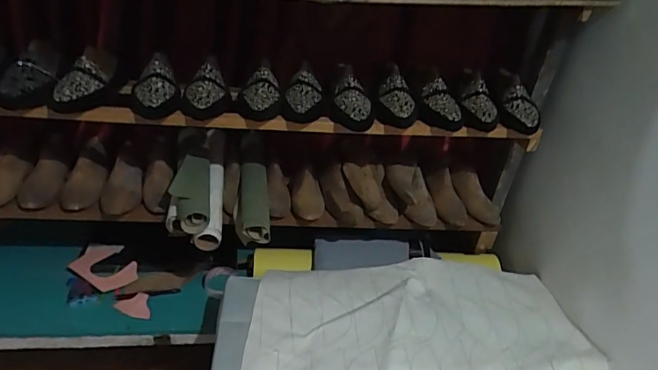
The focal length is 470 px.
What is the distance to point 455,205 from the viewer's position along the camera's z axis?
3.754ft

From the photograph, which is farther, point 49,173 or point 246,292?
point 49,173

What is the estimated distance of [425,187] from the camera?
1122mm

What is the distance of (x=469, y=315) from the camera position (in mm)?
918

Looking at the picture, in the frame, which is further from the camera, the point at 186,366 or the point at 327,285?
the point at 186,366

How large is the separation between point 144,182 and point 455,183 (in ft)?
2.486

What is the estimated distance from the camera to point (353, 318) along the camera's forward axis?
2.849 feet

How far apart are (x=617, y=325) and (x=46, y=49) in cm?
123.6

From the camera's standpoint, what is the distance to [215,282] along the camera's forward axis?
1084 millimetres

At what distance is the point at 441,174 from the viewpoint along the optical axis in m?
1.178

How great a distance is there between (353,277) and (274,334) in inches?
8.74

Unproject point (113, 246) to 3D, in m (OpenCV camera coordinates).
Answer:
(-0.533, 0.152, 1.159)

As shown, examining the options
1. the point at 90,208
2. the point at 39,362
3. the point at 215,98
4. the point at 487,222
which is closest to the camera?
the point at 215,98

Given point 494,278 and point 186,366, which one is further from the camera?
point 186,366

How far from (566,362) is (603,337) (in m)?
0.088

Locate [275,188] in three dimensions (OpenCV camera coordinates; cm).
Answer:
(-12.1, 0.8, 105.9)

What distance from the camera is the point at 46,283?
3.509ft

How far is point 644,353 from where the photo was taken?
794 millimetres

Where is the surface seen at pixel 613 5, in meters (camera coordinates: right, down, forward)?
(0.540, -0.339, 0.874)

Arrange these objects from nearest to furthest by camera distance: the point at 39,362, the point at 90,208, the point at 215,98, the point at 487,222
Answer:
1. the point at 215,98
2. the point at 90,208
3. the point at 487,222
4. the point at 39,362

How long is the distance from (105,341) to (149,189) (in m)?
0.327

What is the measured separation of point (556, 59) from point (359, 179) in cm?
50.6

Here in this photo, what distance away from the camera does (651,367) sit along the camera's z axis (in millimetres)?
783
